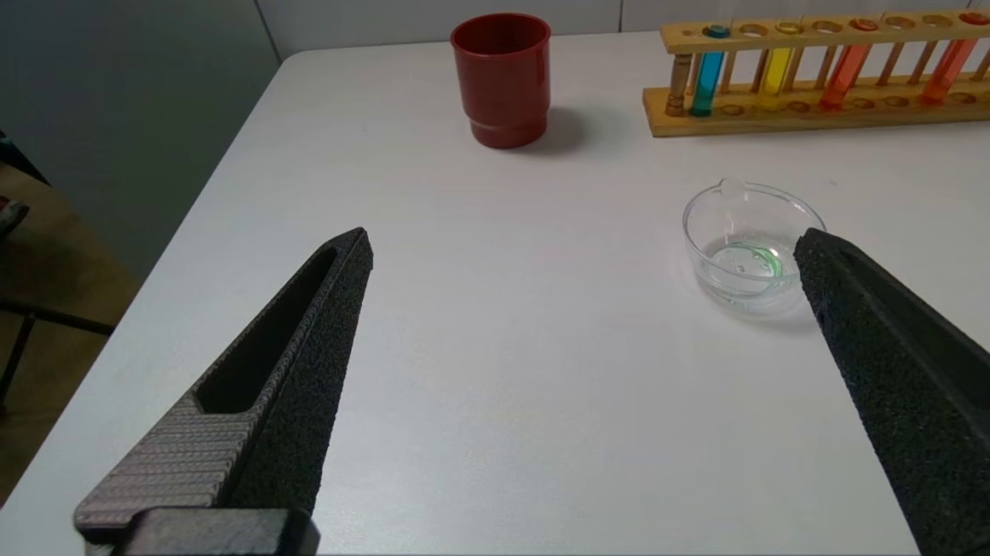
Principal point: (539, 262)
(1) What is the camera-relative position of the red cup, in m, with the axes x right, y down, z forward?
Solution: -0.034, -0.196, 0.483
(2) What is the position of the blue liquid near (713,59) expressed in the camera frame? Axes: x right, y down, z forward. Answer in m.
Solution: 0.141, -0.165, 0.444
